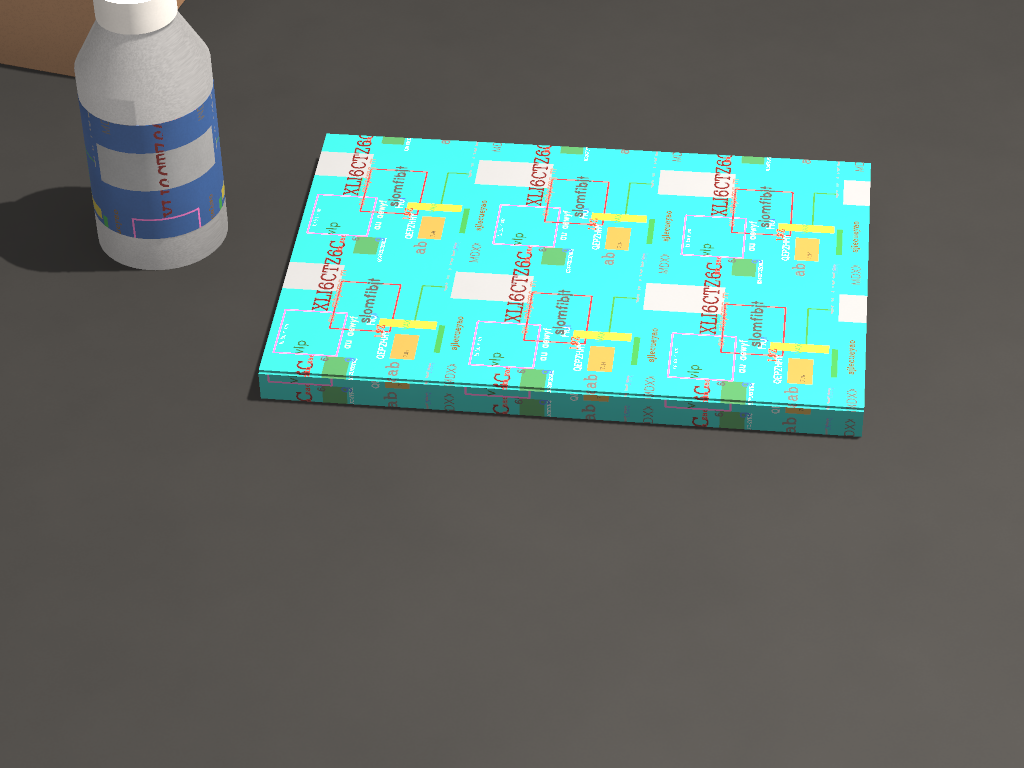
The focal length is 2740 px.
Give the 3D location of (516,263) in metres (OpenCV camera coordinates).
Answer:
(0.002, -0.045, 1.028)

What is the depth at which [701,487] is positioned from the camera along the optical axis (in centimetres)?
95.1

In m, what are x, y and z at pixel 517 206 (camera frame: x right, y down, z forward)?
(0.002, -0.068, 1.055)

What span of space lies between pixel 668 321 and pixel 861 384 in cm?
7.6

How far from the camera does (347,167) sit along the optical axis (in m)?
1.076

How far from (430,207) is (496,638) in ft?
0.723

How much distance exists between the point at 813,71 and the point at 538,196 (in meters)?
0.154

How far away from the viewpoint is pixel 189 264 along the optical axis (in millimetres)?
1051

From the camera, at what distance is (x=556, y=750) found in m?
0.860

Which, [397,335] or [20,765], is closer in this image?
[20,765]

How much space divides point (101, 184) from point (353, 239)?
0.097 meters

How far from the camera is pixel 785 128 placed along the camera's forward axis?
3.653 feet

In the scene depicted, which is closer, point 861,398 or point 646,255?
point 861,398

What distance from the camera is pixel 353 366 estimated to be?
38.73 inches

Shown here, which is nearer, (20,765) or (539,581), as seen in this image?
(20,765)

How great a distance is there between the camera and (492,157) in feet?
3.542

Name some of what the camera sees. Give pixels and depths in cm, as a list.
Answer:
- book (578,285): 101.7 cm

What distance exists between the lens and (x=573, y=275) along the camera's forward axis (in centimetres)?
102.2
